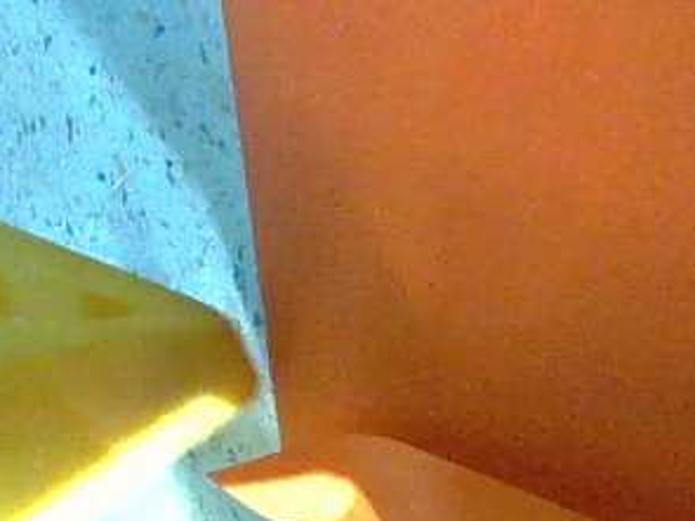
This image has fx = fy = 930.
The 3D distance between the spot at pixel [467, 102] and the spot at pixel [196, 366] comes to 4 centimetres.
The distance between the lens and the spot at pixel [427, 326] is 9 centimetres.
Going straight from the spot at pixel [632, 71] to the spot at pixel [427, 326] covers 3 centimetres.
